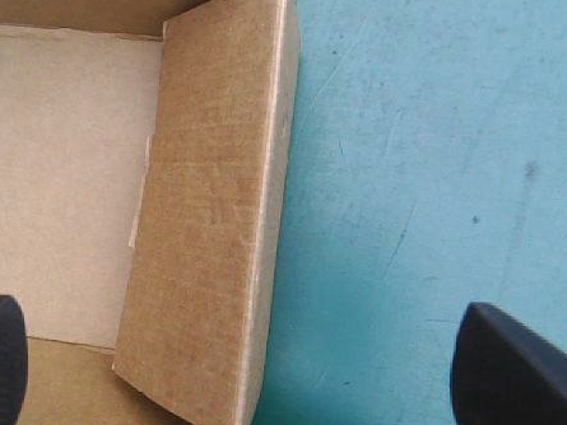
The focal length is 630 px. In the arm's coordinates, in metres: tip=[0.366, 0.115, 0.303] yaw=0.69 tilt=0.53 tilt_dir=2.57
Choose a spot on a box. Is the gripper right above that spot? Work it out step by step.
Box: pixel (8, 159)
Spot straight below the gripper: (304, 295)
Offset right in the image: about -0.170 m
Offset up in the image: about 0.073 m
Image right, in the arm's axes = (cos(yaw), sin(yaw)) = (cos(0.69), sin(0.69)) = (0.771, 0.637)
Image up, in the arm's axes = (-sin(yaw), cos(yaw)) = (-0.637, 0.771)
Move = offset right * image right + offset up * image up = -0.170 * (0.771, 0.637) + 0.073 * (-0.637, 0.771) = (-0.178, -0.052) m
New position = tip + move = (0.366, 0.115) + (-0.178, -0.052) = (0.188, 0.063) m
Distance to move = sqrt((-0.178)^2 + (-0.052)^2) = 0.185 m
Lined up (within 0.02 m)? 0.185 >= 0.02, so no
